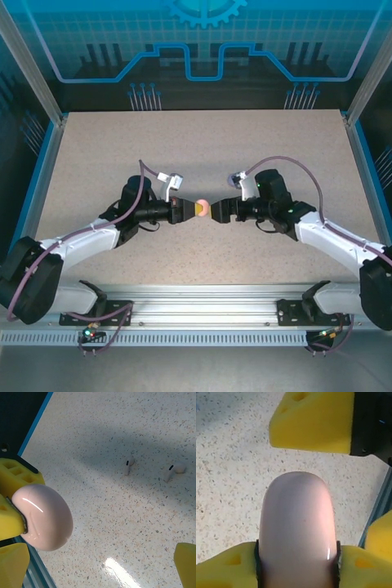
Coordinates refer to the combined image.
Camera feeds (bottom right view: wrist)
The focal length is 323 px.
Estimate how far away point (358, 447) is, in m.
0.216
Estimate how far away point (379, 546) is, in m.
0.105
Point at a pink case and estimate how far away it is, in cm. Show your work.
Position in the image: (297, 538)
Endpoints: (259, 558), (337, 558)
Apparent span = 337 - 259 = 78 px
Physical span: about 1.9 cm
Distance from the camera = focal length * physical span / apparent span = 323 * 1.9 / 78 = 7.9 cm
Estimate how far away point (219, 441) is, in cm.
30.5
